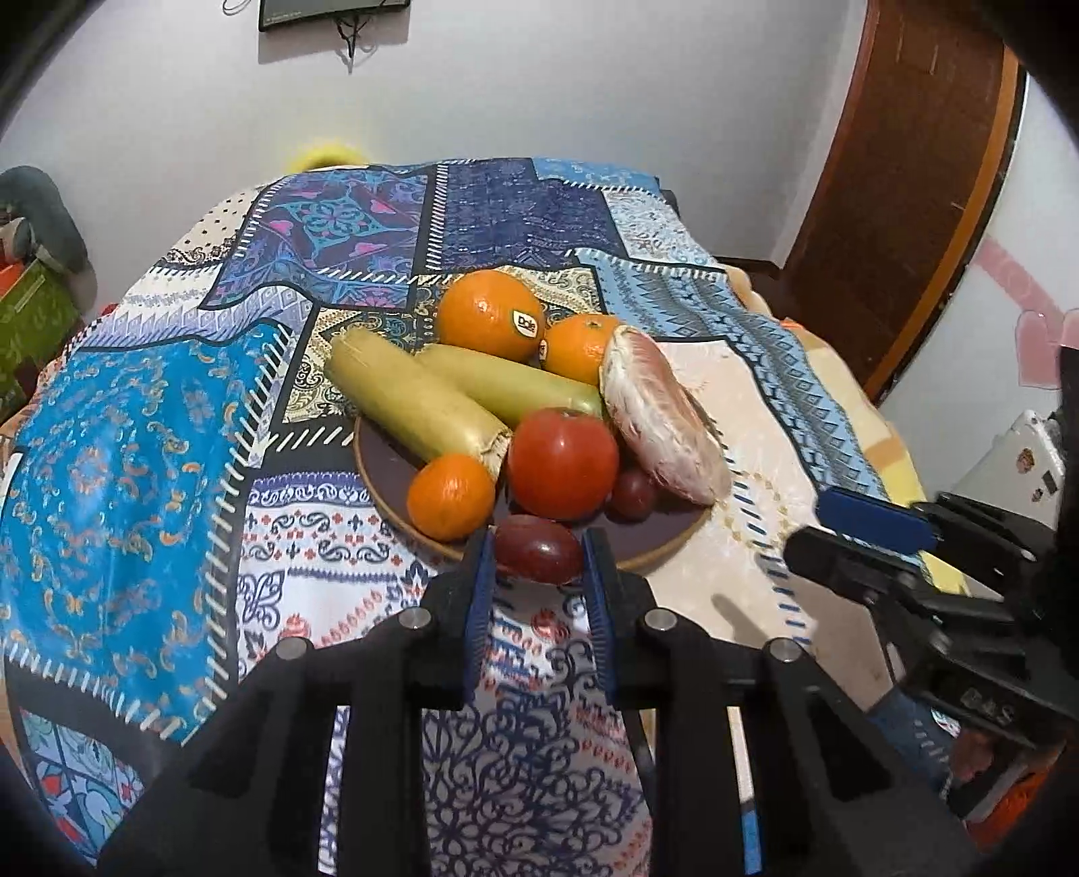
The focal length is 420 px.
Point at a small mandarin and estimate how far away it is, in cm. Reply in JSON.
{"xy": [450, 496], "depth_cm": 14.4}
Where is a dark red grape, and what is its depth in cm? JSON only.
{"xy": [538, 548], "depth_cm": 11.5}
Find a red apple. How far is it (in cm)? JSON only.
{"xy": [564, 464], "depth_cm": 15.7}
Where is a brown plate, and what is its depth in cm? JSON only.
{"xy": [665, 544], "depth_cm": 15.7}
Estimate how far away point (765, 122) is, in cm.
118.5
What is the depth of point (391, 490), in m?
0.169
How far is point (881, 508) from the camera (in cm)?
12.1
